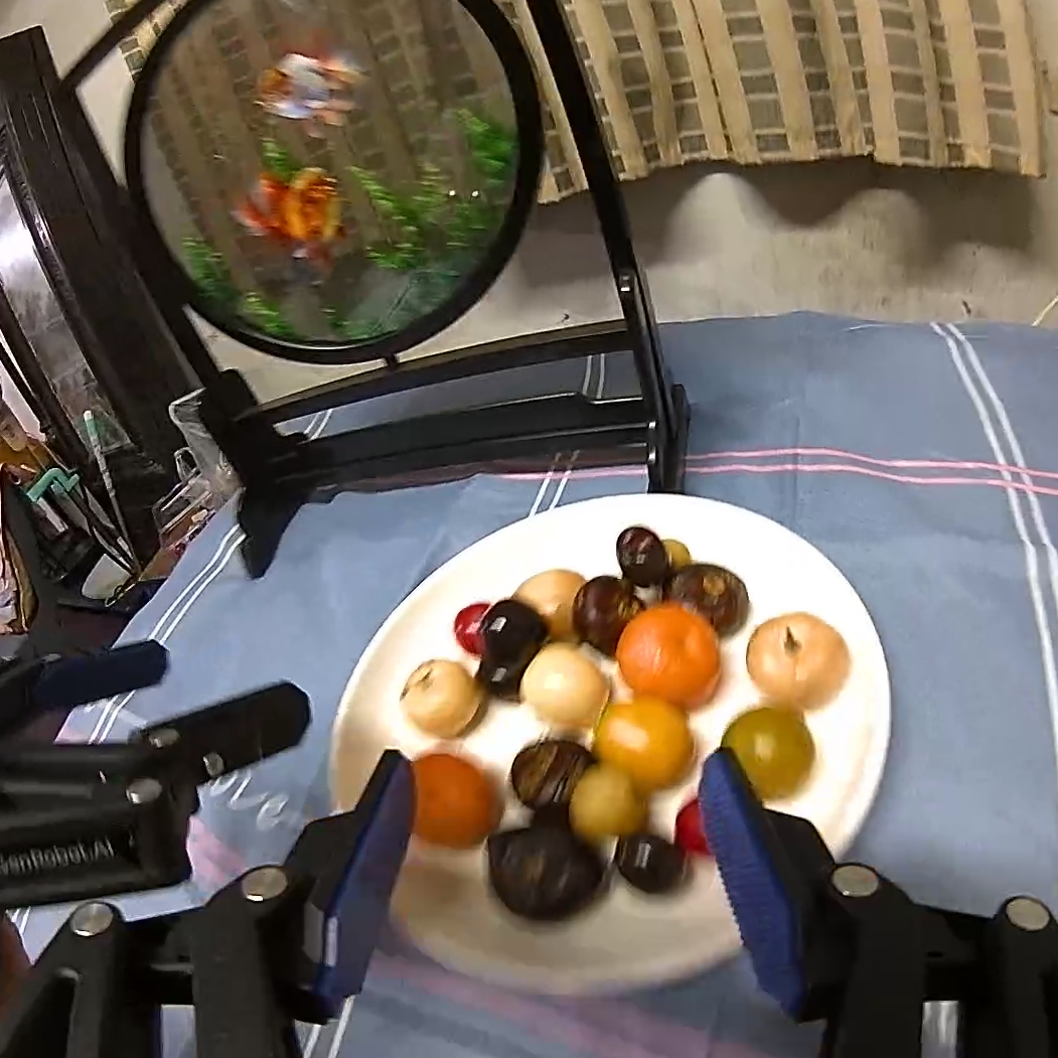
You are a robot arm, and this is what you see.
In reality, the orange near <666, 653> is two inches wide.
Relative to the camera, the plate sits at a depth of eight inches.
distance from the cloth near <1041, 517> to the orange near <666, 653> is roughly nine inches
Weighing the cloth near <1041, 517> against the dark fruit near <544, 872> for camera distance, the nearer is the dark fruit.
